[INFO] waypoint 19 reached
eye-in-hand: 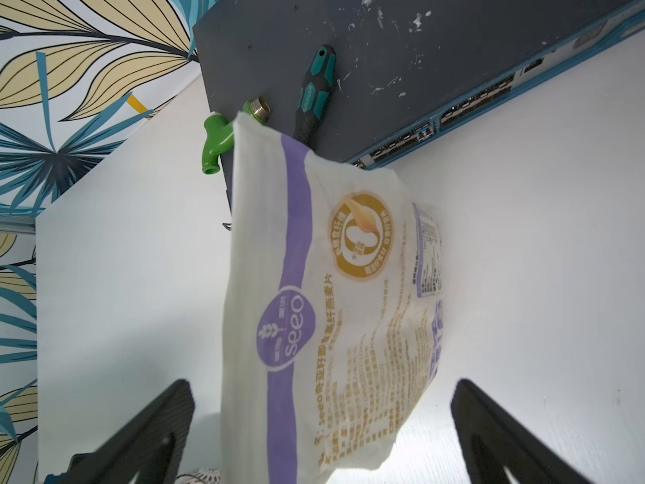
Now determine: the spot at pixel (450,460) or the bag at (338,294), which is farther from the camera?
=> the spot at pixel (450,460)
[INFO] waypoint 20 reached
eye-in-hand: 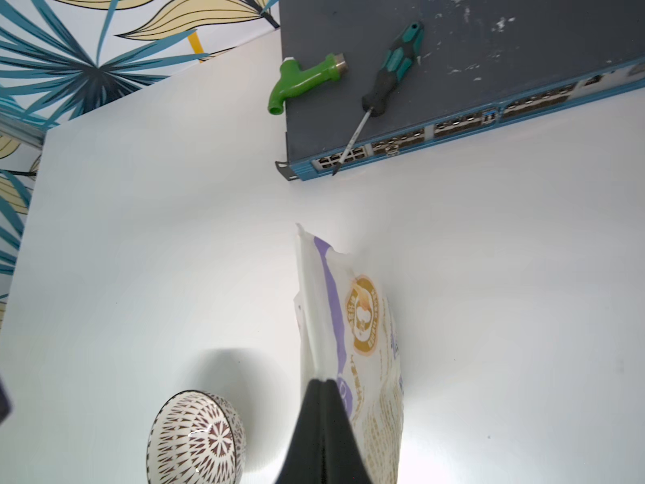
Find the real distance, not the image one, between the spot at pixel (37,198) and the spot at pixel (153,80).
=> approx. 35.4 cm
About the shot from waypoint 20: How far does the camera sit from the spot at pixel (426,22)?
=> approx. 30.7 cm
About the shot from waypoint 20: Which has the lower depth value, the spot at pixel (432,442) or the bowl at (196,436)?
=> the spot at pixel (432,442)
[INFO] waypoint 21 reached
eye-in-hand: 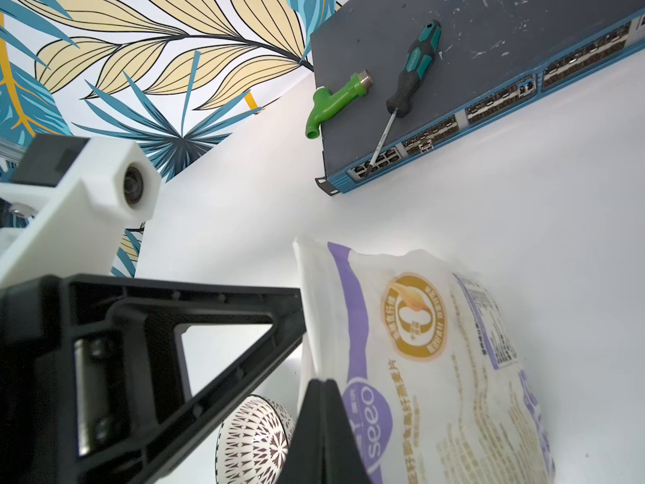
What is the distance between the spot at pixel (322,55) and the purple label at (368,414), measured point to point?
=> approx. 47.2 cm
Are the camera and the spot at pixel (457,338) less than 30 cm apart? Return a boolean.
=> true
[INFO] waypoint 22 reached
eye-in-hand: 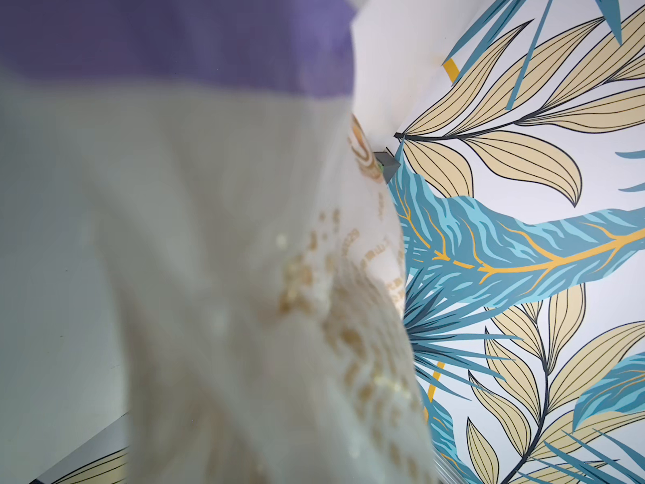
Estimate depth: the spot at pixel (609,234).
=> approx. 48.8 cm
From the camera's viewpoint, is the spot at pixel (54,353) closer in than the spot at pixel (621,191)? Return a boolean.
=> true
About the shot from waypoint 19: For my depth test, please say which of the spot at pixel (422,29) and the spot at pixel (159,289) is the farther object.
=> the spot at pixel (159,289)
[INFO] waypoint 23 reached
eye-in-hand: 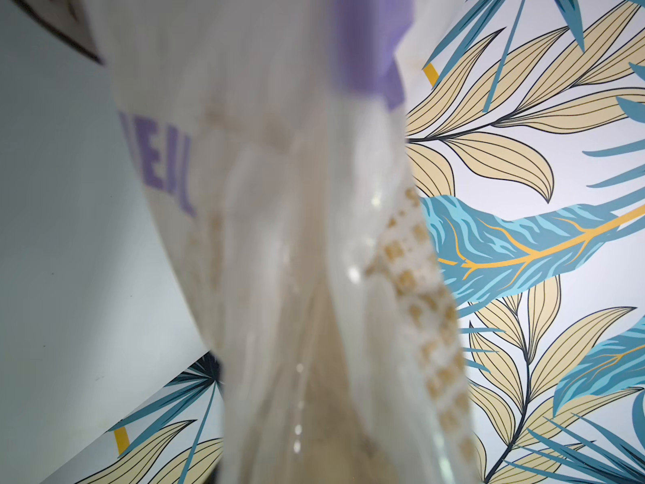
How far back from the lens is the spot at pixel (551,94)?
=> approx. 48.5 cm
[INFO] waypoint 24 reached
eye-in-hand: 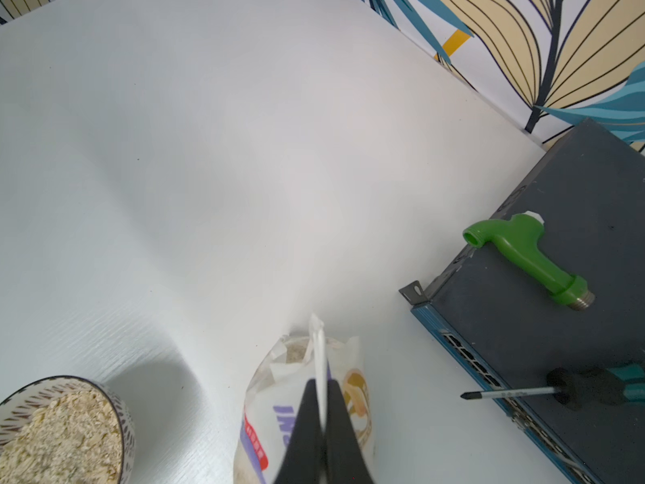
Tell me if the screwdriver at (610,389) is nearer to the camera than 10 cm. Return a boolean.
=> false
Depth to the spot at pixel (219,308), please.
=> approx. 27.9 cm
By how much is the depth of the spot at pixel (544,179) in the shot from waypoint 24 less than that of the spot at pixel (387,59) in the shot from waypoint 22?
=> 5.3 cm
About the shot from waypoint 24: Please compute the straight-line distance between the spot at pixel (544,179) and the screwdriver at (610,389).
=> approx. 18.2 cm
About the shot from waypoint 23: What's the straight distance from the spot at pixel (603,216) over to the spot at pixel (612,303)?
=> approx. 16.5 cm
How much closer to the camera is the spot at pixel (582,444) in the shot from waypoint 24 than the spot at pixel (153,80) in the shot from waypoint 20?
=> 33.5 cm
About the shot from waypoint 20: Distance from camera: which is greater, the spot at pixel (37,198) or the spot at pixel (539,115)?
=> the spot at pixel (37,198)
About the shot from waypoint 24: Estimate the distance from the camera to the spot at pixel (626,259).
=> approx. 26.0 cm
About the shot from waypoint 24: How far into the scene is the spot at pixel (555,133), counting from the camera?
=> approx. 35.3 cm
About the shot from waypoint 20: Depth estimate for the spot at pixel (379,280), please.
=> approx. 30.7 cm
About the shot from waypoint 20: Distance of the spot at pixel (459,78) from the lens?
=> approx. 28.0 cm
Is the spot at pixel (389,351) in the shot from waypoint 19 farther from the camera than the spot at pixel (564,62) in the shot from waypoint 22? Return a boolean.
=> false
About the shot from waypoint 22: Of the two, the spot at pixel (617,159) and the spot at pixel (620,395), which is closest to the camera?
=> the spot at pixel (617,159)
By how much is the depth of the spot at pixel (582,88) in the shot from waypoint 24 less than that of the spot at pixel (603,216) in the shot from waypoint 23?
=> 19.5 cm
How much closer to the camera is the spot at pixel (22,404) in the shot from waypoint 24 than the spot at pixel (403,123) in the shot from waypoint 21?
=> 9.6 cm
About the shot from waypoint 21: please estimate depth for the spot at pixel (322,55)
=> approx. 43.1 cm
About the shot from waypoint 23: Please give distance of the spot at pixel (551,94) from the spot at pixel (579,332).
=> approx. 44.4 cm
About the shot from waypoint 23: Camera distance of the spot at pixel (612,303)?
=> approx. 53.4 cm
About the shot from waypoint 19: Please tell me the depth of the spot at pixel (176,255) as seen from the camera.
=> approx. 42.2 cm
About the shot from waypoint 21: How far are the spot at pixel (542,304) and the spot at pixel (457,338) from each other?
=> approx. 13.2 cm
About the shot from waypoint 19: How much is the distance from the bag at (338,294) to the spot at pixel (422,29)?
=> approx. 23.8 cm
